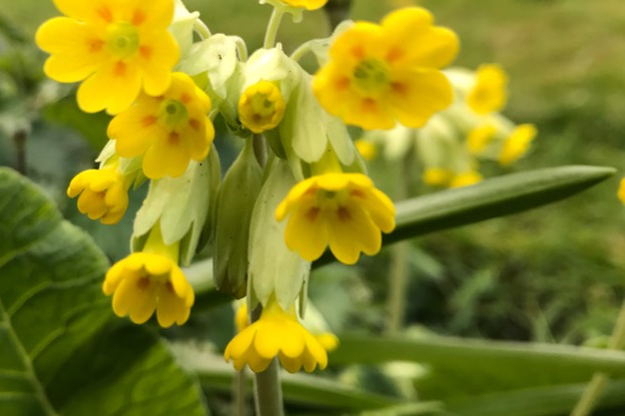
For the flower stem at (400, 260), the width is 0.3 centimetres.
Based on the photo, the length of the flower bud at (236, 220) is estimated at 1.8 centimetres.
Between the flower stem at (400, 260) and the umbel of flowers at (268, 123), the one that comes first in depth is the umbel of flowers.
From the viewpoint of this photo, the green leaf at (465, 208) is 17.7 centimetres away.
